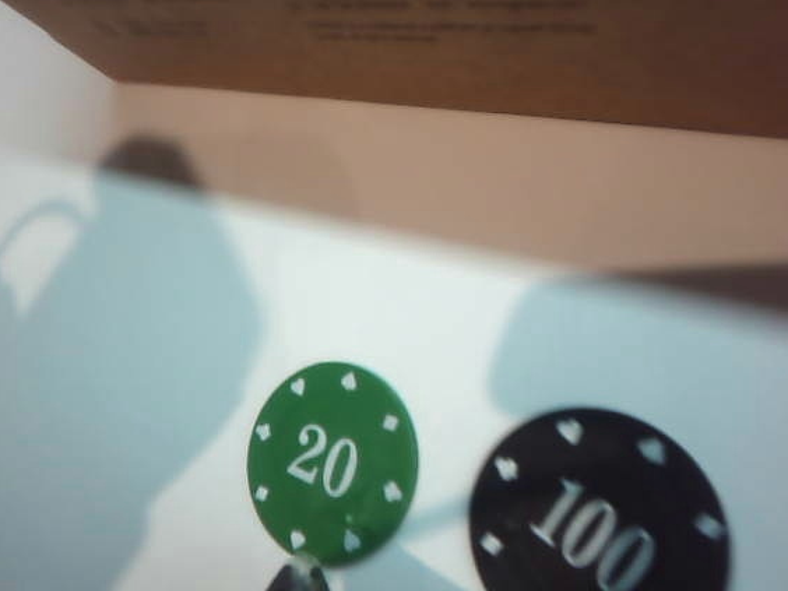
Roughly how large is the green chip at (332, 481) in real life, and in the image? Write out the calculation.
Actual span ≈ 3.8 cm
Edge pixels: (332, 362), (332, 563)
Apparent span = 563 − 362 = 201 px
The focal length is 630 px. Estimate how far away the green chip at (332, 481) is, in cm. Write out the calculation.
Depth = focal length × actual span / apparent span = 630 × 3.8 / 201 = 11.9 cm
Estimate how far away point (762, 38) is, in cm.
7.9
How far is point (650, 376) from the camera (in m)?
0.10
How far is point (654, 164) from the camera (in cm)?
10.7
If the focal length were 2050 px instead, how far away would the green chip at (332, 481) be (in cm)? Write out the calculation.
Depth = focal length × actual span / apparent span = 2050 × 3.8 / 201 = 38.8 cm
